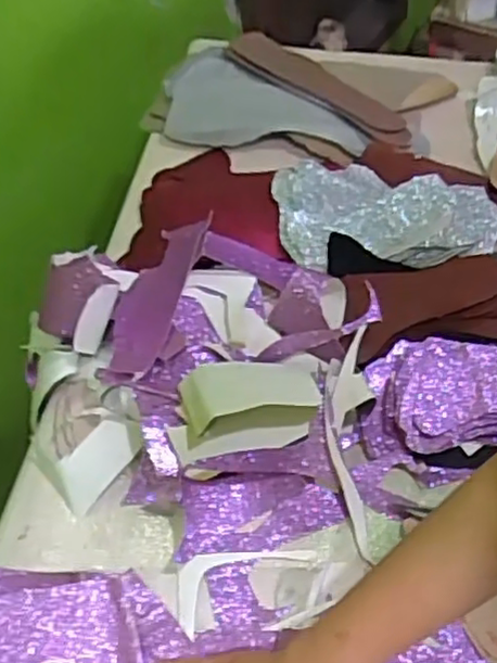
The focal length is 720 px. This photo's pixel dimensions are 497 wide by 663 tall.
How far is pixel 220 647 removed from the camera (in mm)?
519

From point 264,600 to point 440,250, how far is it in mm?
386

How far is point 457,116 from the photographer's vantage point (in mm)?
871

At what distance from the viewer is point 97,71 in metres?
1.213

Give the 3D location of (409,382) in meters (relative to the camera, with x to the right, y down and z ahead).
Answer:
(0.139, 0.044, 0.609)

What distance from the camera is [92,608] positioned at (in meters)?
0.538

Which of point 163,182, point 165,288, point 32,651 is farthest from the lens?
point 163,182

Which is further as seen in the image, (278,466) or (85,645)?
(278,466)

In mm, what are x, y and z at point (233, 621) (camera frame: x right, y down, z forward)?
(-12, 220, 527)

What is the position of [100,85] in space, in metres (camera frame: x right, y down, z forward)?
(-0.213, -0.361, 1.238)

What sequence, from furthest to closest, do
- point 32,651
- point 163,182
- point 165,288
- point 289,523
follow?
point 163,182
point 165,288
point 289,523
point 32,651

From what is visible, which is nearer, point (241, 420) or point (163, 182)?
point (241, 420)

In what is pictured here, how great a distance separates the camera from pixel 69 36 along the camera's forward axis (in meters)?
1.148

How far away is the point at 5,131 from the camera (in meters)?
1.256

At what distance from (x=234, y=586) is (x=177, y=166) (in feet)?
1.624

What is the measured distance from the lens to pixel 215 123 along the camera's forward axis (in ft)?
2.866

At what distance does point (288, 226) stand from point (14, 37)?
59.3cm

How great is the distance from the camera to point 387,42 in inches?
86.15

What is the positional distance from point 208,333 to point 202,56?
16.90 inches

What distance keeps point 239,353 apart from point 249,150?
297mm

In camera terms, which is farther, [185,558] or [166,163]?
[166,163]

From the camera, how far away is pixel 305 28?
1840 millimetres

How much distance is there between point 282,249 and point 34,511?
33.3 cm
